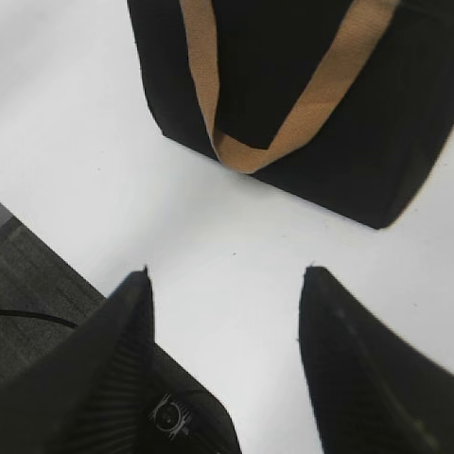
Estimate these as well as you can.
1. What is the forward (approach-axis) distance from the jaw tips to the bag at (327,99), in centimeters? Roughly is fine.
20cm.
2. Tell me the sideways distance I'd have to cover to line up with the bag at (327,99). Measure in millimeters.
Right 69mm.
